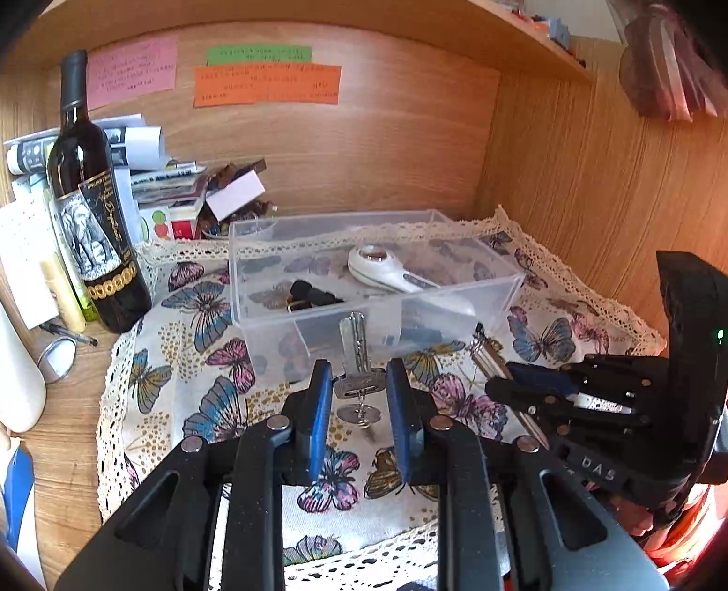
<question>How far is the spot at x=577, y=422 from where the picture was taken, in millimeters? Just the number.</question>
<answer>106</answer>
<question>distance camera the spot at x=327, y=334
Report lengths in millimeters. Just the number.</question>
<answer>192</answer>
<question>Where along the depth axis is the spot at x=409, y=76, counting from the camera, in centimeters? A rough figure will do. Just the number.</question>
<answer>36</answer>
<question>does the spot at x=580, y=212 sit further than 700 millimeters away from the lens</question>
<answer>no</answer>
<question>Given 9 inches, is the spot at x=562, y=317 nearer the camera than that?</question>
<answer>no</answer>
